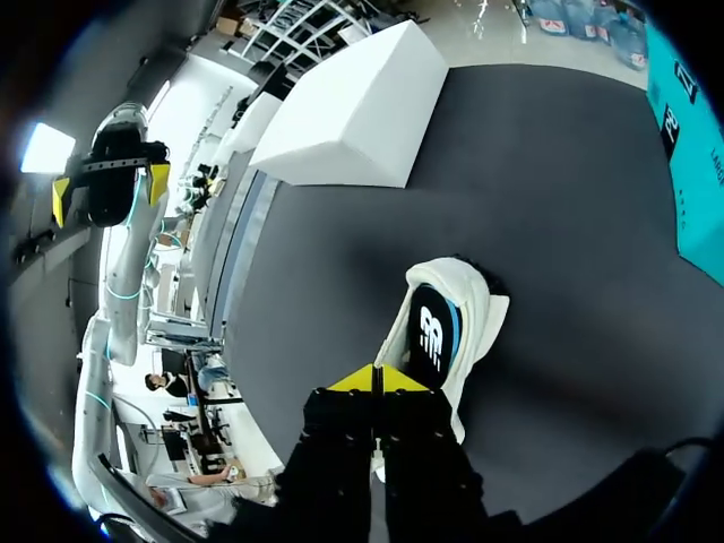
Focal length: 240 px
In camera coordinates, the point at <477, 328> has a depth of 7.1 inches.
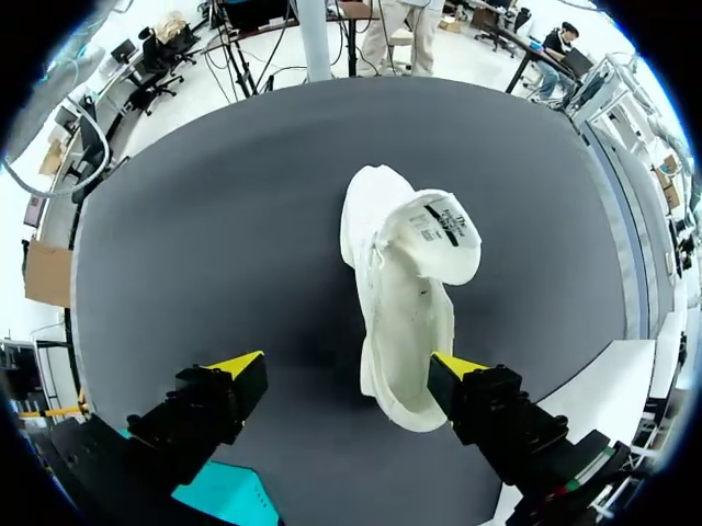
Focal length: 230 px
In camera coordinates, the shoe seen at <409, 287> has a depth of 7.3 inches.
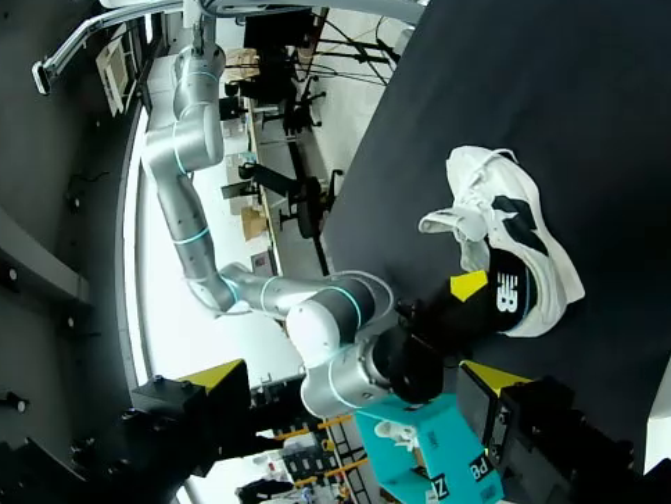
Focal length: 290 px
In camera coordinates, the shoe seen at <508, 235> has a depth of 11.8 inches.
